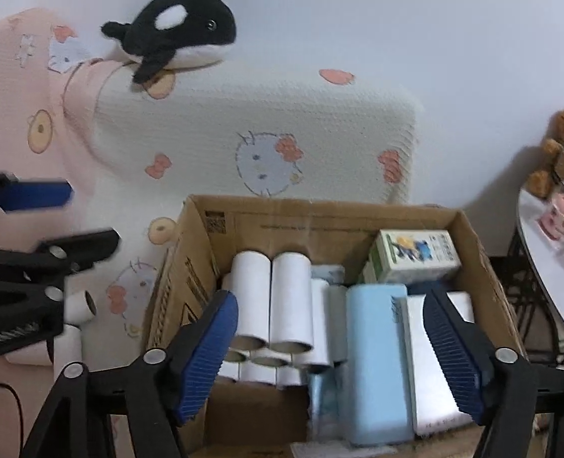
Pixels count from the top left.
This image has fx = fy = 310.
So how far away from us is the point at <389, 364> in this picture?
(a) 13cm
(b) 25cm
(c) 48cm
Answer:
b
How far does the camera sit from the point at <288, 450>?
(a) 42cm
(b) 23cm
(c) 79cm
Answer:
b
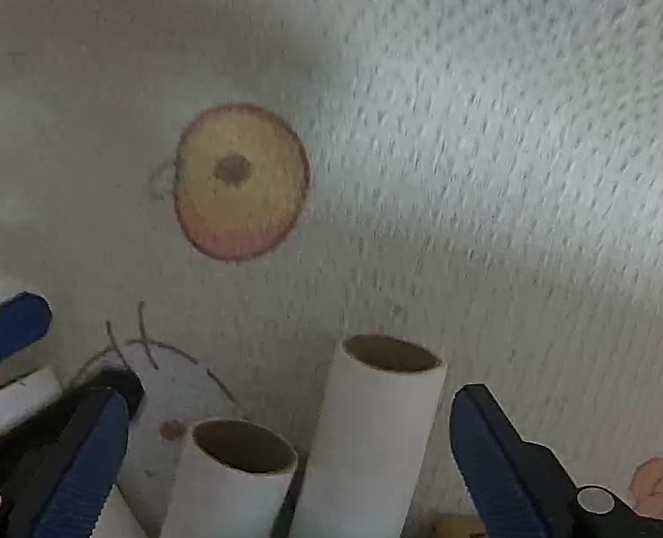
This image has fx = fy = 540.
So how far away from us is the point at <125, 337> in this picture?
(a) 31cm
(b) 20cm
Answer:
b
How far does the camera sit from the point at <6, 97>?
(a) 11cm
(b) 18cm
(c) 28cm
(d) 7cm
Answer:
b
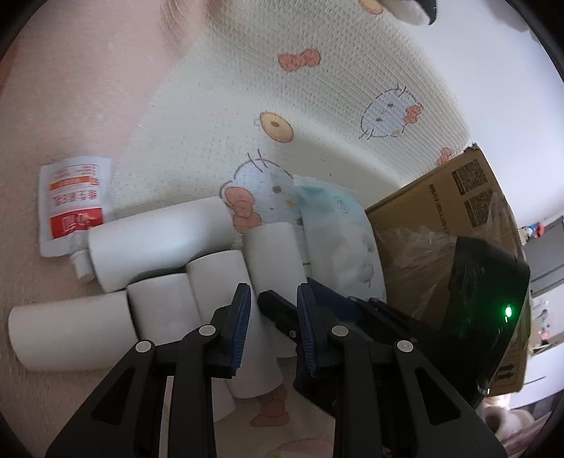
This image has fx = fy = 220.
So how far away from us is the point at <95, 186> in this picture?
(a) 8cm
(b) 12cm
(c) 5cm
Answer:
b
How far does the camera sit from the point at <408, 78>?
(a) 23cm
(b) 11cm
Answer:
a
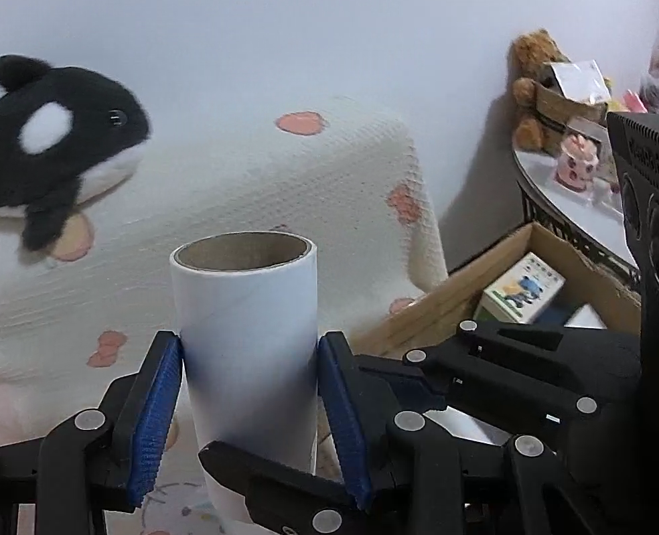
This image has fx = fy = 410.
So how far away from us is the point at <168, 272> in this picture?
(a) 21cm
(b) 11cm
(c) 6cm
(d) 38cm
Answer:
d
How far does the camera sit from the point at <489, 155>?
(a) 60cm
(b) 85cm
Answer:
b
